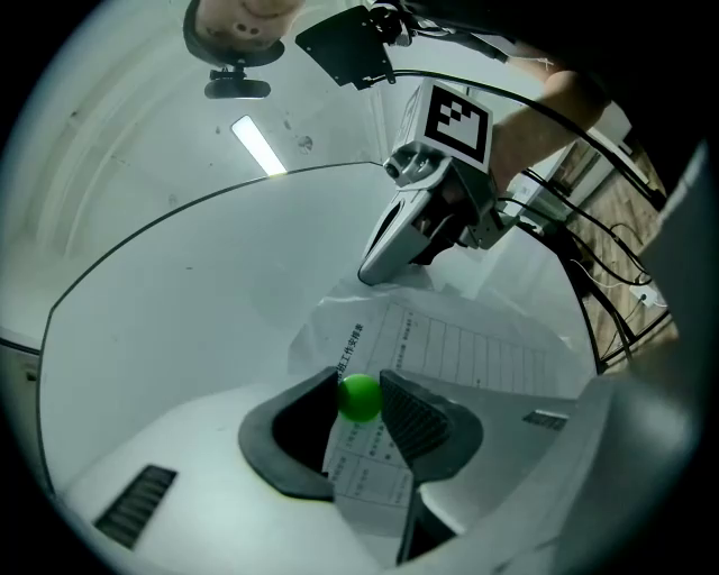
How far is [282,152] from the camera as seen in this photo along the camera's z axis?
138.0 centimetres

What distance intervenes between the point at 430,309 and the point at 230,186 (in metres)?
0.509

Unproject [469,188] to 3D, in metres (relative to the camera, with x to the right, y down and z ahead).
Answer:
(0.078, -0.071, 0.099)

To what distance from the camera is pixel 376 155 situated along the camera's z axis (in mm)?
2369

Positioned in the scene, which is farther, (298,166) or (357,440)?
(298,166)

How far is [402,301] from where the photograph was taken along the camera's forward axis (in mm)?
169

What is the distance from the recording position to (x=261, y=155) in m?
1.166

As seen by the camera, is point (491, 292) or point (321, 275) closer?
point (321, 275)

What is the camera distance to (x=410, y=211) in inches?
4.71

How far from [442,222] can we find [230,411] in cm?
21.4

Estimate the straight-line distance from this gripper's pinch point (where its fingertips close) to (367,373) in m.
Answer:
0.018

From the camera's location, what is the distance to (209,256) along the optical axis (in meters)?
0.176

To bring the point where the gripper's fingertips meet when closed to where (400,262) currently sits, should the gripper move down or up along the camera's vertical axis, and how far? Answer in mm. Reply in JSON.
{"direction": "up", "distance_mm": 75}

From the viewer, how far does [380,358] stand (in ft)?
0.425

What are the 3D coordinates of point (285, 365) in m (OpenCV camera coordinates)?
(-0.055, 0.059, 0.114)

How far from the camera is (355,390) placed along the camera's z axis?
10.5cm

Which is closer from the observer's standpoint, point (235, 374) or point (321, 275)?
point (235, 374)

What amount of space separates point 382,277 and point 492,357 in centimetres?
14.0

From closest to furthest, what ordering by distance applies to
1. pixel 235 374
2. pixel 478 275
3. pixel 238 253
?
pixel 235 374
pixel 238 253
pixel 478 275

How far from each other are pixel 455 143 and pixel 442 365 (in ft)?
0.561

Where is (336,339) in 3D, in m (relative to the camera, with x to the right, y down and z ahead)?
(-0.019, 0.044, 0.135)

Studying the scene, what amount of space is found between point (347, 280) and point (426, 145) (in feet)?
0.445

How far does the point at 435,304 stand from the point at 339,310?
0.101m

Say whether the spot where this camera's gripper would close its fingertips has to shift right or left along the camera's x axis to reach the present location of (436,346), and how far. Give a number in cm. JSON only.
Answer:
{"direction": "right", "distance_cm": 6.2}

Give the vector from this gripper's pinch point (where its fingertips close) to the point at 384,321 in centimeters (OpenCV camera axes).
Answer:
(1.5, -2.1, 4.2)

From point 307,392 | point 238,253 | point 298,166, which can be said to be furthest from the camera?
point 298,166

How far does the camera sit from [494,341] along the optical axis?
15.0cm
